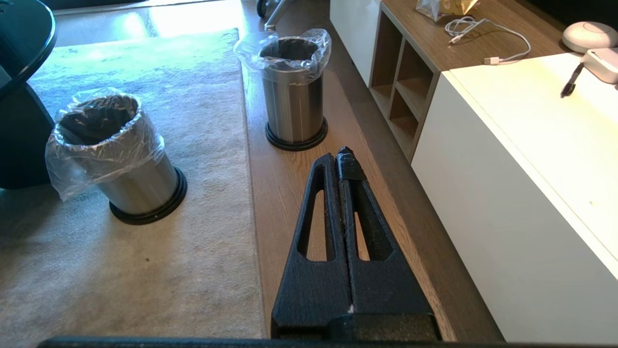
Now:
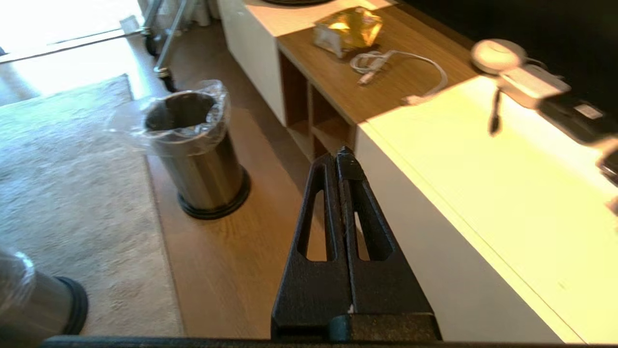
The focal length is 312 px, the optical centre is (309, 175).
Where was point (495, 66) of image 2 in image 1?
[584, 44]
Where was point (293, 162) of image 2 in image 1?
[367, 121]
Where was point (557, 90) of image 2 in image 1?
out of view
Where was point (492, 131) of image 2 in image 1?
[565, 95]
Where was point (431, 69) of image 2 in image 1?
[519, 42]
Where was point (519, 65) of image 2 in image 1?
[609, 45]
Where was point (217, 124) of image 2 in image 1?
[317, 63]
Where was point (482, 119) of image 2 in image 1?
[557, 85]
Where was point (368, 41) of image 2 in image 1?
[464, 11]
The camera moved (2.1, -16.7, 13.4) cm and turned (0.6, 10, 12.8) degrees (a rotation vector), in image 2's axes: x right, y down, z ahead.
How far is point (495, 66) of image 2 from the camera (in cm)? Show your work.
Match in image 1: (584, 44)
Lens distortion: small
Without the rotation = (584, 44) rotated by (-0.6, -10, -12.8) degrees = (469, 17)
Disparity in y = 17 - 66 = -49 px
Pixels from centre = 17 - 175 = -158 px
Depth = (focal length * move down - pixels from centre * move ahead) / disparity = (312 * (-16.7) - (-158) * 13.4) / (-49) = (-5210.4 - (-2117.2)) / (-49) = -3093.2 / (-49) = 63.1 cm
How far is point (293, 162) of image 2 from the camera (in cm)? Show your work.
Match in image 1: (367, 121)
Lens distortion: small
Without the rotation = (367, 121) rotated by (-0.6, -10, -12.8) degrees = (300, 120)
Disparity in y = 120 - 162 = -42 px
Pixels from centre = 120 - 175 = -55 px
Depth = (focal length * move down - pixels from centre * move ahead) / disparity = (312 * (-16.7) - (-55) * 13.4) / (-42) = (-5210.4 - (-737)) / (-42) = -4473.4 / (-42) = 106.5 cm
